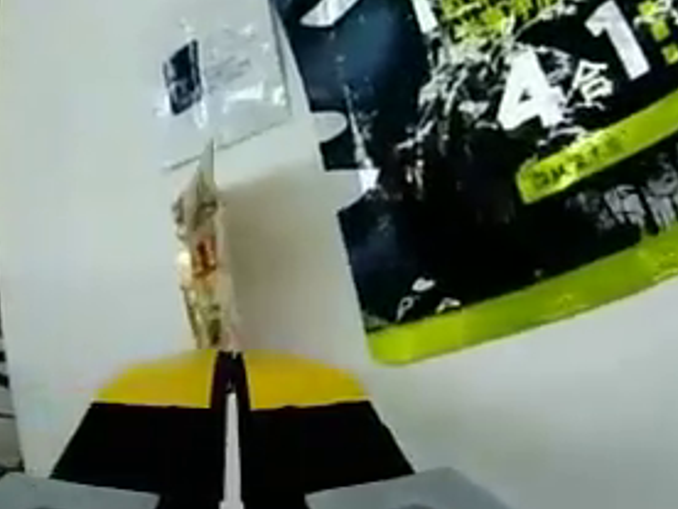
Q: What's the z-distance of the point at (227, 215) from the camera (centimeters)?
A: Maybe 16.2cm.
Q: How far is it from the point at (254, 94) over to the point at (625, 148) (centimeters)?
A: About 10.9cm apart.
Q: Depth-wise, which is further back, the point at (170, 126) or the point at (313, 320)?
A: The point at (170, 126) is the farther one.
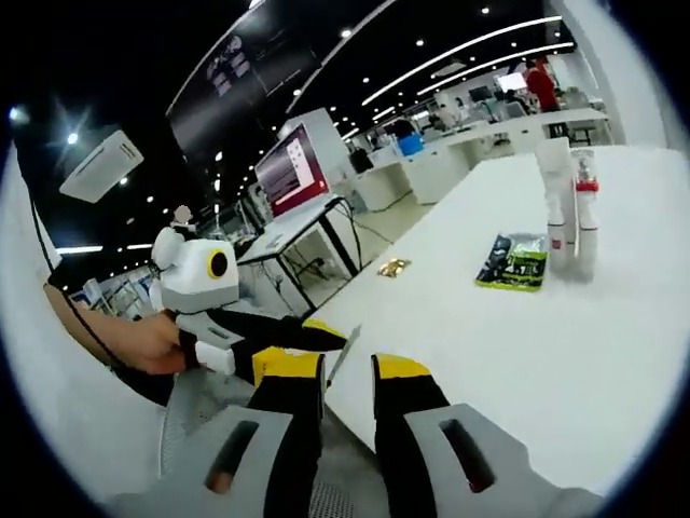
Q: What's the z-distance of the point at (507, 400) from the camera (centimeters)?
A: Maybe 15.3cm.
Q: How far is it from the dark green sachet at (515, 262) over to the small gold sachet at (392, 267) (centimeters)?
A: About 28.0cm apart.
Q: Depth-wise, which is further back, the dark green sachet at (515, 262) or the small gold sachet at (392, 267)?
A: The small gold sachet is the farther one.
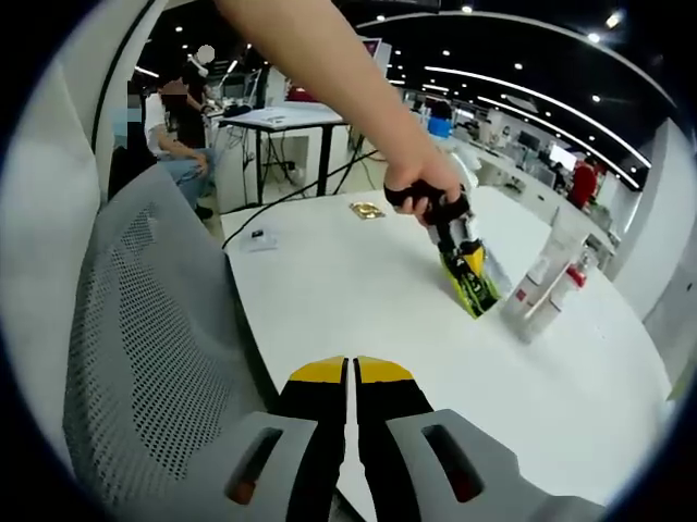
Q: What's the z-distance of the table at (359, 294) from the camera (centimeters)?
A: Maybe 31.0cm.
Q: How far is it from the point at (194, 137) over to the table at (359, 294) (centimeters)?
A: About 223.3cm apart.
Q: Depth-wise, which is further back, the point at (194, 137) or the point at (233, 215)?
A: The point at (194, 137) is the farther one.
